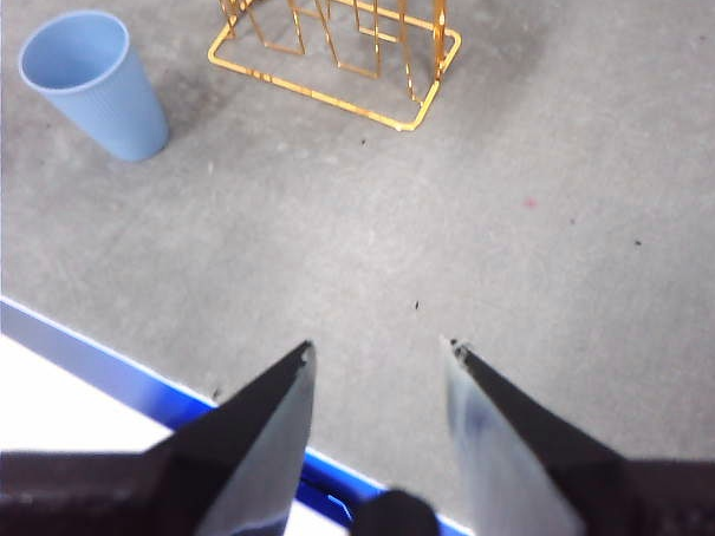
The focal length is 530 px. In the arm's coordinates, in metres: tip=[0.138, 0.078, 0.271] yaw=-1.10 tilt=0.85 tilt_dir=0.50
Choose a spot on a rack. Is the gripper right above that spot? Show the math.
Rack: pixel (310, 91)
Where the gripper would land: (392, 465)
Gap right in the image ~ -0.081 m
Gap up in the image ~ 0.328 m
Image right, in the arm's axes = (cos(yaw), sin(yaw)) = (cos(-1.10), sin(-1.10)) = (0.454, -0.891)
Image up, in the arm's axes = (-sin(yaw), cos(yaw)) = (0.891, 0.454)
Move = gap right * image right + gap up * image up = -0.081 * (0.454, -0.891) + 0.328 * (0.891, 0.454) = (0.255, 0.221) m
New position = tip + move = (0.138, 0.078) + (0.255, 0.221) = (0.393, 0.299) m
Length of the move = sqrt(0.255**2 + 0.221**2) = 0.337 m
Lined up (within 0.02 m)? 0.337 >= 0.02, so no
